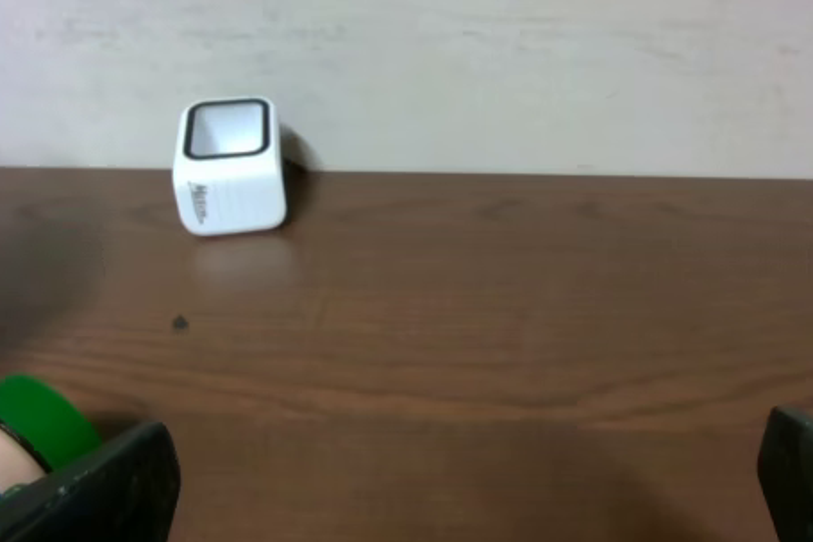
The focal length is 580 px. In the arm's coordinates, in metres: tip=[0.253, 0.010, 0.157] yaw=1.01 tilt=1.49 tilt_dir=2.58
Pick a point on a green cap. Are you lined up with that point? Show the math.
Green cap: at (20, 401)
Spot straight below the gripper: below the image
Gap right in the image ~ -0.188 m
Gap up in the image ~ 0.115 m
Image right, in the arm's axes = (cos(yaw), sin(yaw)) = (cos(1.01), sin(1.01)) = (0.532, 0.847)
Image up, in the arm's axes = (-sin(yaw), cos(yaw)) = (-0.847, 0.532)
Move = gap right * image right + gap up * image up = -0.188 * (0.532, 0.847) + 0.115 * (-0.847, 0.532) = (-0.197, -0.098) m
Goal = tip + move = (0.253, 0.010) + (-0.197, -0.098) = (0.056, -0.088) m
Length of the move = sqrt((-0.197)**2 + (-0.098)**2) = 0.220 m
Lined up (within 0.02 m)? 0.220 >= 0.02, so no
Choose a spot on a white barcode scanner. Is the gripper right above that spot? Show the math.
White barcode scanner: at (226, 161)
Spot straight below the gripper: below the image
Gap right in the image ~ -0.194 m
Gap up in the image ~ 0.381 m
Image right, in the arm's axes = (cos(yaw), sin(yaw)) = (cos(1.01), sin(1.01)) = (0.532, 0.847)
Image up, in the arm's axes = (-sin(yaw), cos(yaw)) = (-0.847, 0.532)
Move = gap right * image right + gap up * image up = -0.194 * (0.532, 0.847) + 0.381 * (-0.847, 0.532) = (-0.426, 0.038) m
Goal = tip + move = (0.253, 0.010) + (-0.426, 0.038) = (-0.173, 0.048) m
Length of the move = sqrt((-0.426)**2 + 0.038**2) = 0.428 m
Lined up (within 0.02 m)? 0.428 >= 0.02, so no
